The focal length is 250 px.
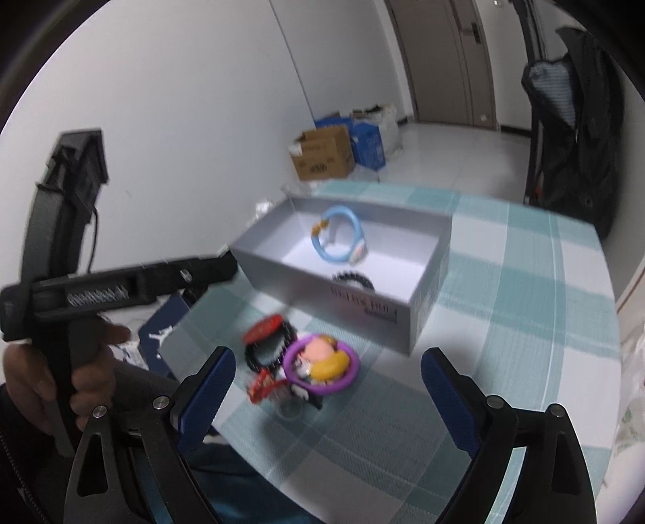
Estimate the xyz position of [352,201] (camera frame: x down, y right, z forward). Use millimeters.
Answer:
(-75, 23, 229)

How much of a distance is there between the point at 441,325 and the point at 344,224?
0.142 meters

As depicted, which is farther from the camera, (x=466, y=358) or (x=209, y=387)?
(x=466, y=358)

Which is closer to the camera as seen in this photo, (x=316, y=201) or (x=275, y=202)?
(x=316, y=201)

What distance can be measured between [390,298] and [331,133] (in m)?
1.214

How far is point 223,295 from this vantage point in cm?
27.7

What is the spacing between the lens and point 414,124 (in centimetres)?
205.1

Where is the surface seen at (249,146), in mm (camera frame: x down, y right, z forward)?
(-614, -366, 985)

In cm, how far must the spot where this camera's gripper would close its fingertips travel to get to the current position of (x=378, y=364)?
6.4

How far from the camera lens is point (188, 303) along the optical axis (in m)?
0.939

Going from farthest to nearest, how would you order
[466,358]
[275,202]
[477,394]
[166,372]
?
[275,202] → [166,372] → [466,358] → [477,394]

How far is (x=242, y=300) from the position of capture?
0.263m

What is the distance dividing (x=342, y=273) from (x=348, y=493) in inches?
7.54

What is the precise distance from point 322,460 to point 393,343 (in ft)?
0.317

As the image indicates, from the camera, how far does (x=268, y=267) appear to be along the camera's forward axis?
203 mm

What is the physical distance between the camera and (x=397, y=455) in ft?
0.406

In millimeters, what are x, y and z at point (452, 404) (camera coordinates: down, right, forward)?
(44, 43, 72)

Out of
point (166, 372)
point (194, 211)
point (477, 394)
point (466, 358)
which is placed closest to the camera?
point (477, 394)

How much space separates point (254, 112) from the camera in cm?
92.8

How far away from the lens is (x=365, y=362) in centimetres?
18.0

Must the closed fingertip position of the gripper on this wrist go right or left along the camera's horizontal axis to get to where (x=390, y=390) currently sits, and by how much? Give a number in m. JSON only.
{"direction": "right", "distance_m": 0.042}

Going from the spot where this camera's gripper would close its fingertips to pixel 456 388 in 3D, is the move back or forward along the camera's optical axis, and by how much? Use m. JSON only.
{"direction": "back", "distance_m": 0.056}

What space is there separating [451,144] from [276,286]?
1.892 metres

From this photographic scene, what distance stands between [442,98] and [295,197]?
245.7 centimetres

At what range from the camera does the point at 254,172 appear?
1.057m

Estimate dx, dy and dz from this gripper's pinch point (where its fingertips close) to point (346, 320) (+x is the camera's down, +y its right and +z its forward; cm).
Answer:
(-0.6, 1.2, 5.8)
